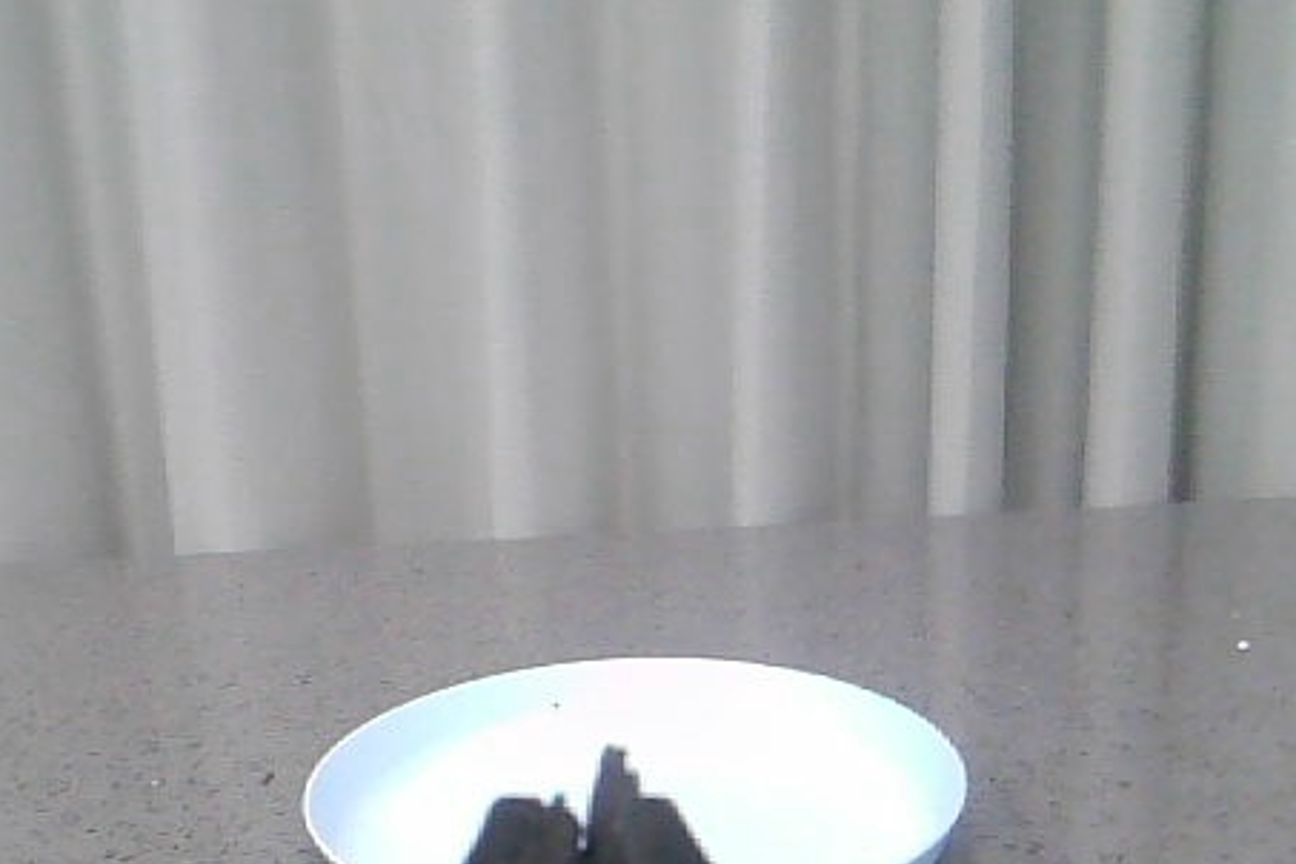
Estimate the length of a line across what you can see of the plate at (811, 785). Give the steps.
Real span ≈ 17.9 cm
Opposite edges: (307, 784), (956, 817)
Span in pixels = sqrt((956 - 307)^2 + (817 - 784)^2) = 650 px
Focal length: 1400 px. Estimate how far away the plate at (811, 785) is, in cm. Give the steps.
Distance from the camera = focal length * real span / span in pixels = 1400 * 17.9 / 650 = 38.6 cm
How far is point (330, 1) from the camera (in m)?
0.707
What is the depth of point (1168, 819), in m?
0.395
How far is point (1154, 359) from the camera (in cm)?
75.6
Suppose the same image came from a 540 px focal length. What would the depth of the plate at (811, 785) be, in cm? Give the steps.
Distance from the camera = focal length * real span / span in pixels = 540 * 17.9 / 650 = 14.9 cm
